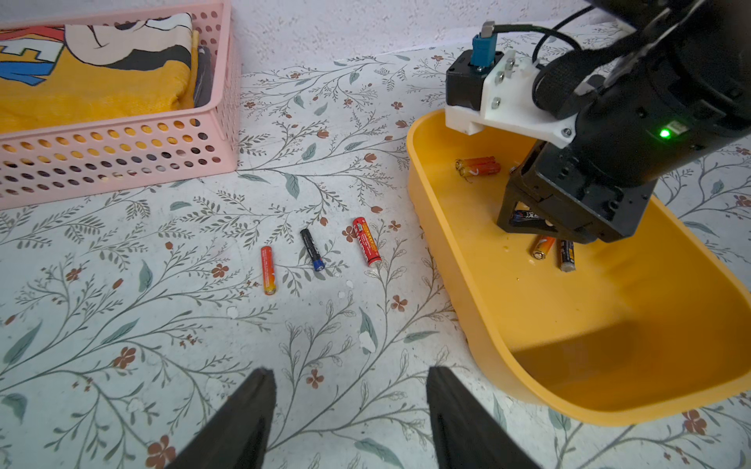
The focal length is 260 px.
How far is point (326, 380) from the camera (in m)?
0.20
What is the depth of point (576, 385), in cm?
18.8
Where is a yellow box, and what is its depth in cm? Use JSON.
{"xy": [619, 341], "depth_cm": 20.5}
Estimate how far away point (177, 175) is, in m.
0.30
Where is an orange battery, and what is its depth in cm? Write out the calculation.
Location: (267, 259)
Opposite edges: (266, 246), (270, 295)
Apparent size = sqrt((270 - 266)^2 + (295 - 246)^2) = 49 px
Real size ≈ 4.4 cm
Depth = focal length * real size / apparent size = 260 * 4.4 / 49 = 23.3 cm
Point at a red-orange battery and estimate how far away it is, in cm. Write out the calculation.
Location: (366, 240)
Opposite edges: (357, 217), (376, 265)
Apparent size = sqrt((376 - 357)^2 + (265 - 217)^2) = 52 px
Real size ≈ 5.0 cm
Depth = focal length * real size / apparent size = 260 * 5.0 / 52 = 25.0 cm
